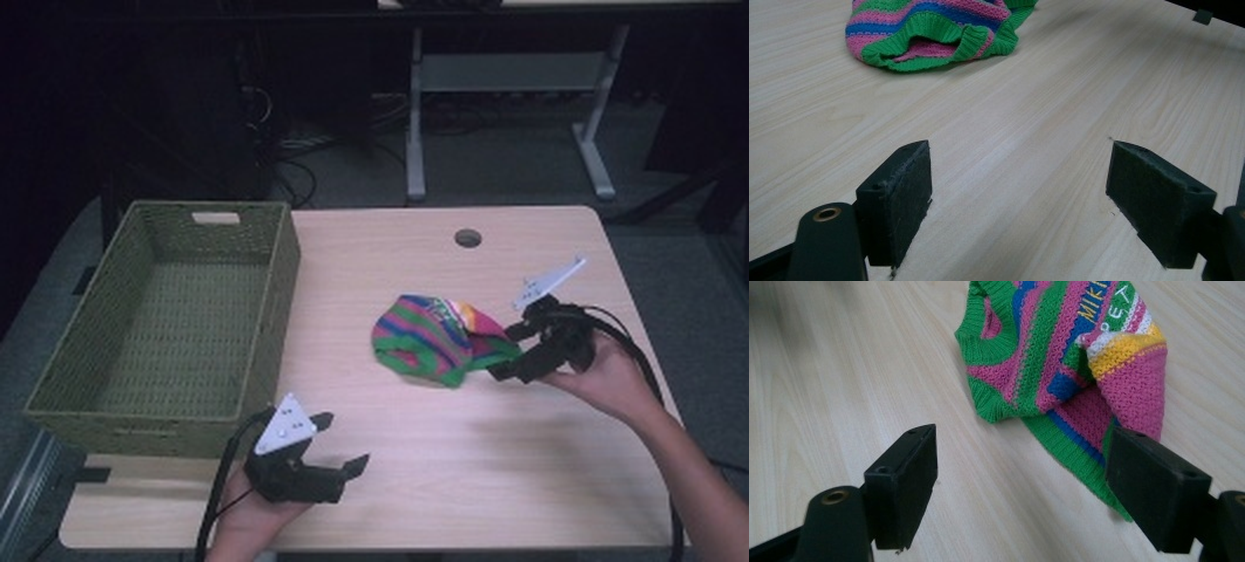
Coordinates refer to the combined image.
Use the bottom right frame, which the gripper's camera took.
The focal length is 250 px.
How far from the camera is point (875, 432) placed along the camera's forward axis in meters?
0.20

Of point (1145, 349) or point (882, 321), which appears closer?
point (1145, 349)

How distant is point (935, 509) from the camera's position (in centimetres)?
17.2

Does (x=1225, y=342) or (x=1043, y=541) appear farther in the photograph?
(x=1225, y=342)

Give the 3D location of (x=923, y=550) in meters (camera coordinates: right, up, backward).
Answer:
(-0.047, -0.083, -0.164)

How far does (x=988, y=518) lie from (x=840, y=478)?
0.11 meters

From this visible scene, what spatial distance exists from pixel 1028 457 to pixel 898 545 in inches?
4.67

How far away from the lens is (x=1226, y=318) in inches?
7.69

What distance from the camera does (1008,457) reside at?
0.585ft

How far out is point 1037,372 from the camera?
6.51 inches

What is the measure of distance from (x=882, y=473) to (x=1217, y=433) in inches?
8.00

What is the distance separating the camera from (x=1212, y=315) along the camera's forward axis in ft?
0.65

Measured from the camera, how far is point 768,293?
0.27 metres

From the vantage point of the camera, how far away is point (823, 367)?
0.743ft

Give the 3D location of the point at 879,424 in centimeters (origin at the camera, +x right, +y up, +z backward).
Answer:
(-9.2, -0.2, -19.9)

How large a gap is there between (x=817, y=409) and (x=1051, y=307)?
202mm

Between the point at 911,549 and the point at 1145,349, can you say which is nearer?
the point at 1145,349

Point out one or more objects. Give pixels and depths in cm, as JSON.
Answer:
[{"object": "green hem", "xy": [1065, 443], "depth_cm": 17.4}]
